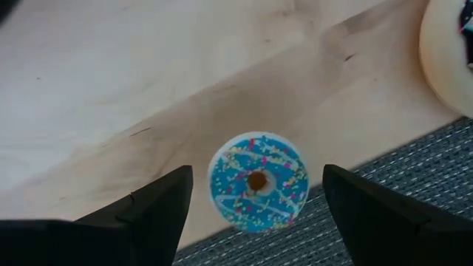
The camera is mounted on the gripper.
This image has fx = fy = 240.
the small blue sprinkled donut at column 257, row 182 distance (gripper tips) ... 0.3 centimetres.
